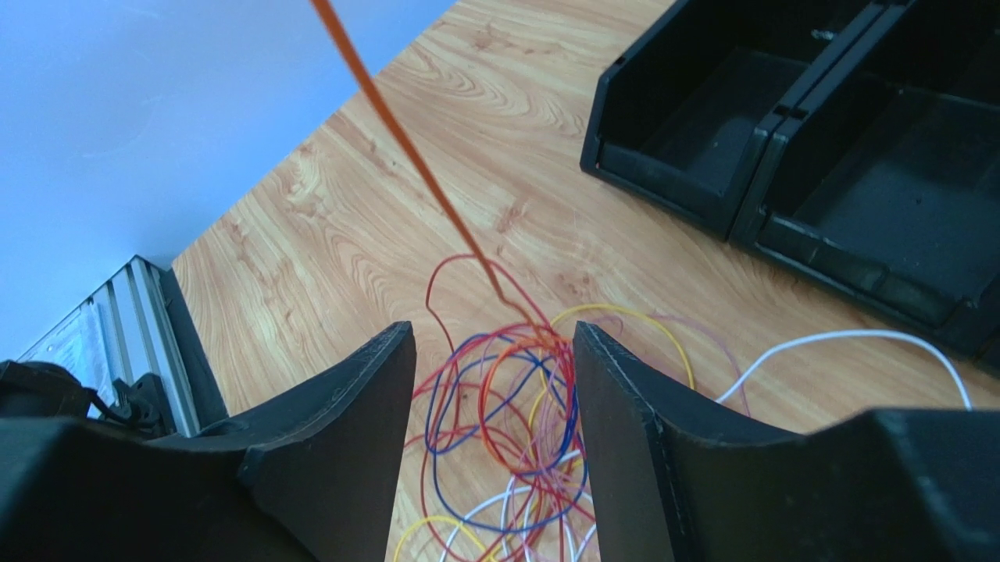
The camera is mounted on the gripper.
**Question:** How deep is the black divided tray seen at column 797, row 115 relative to the fingertips, in the gripper's pointing direction?
A. 11 cm B. 21 cm C. 8 cm D. 15 cm
**Answer:** D

**Question:** What side-to-side motion aligns the claw with the black divided tray?
A. left 16 cm B. right 16 cm
**Answer:** B

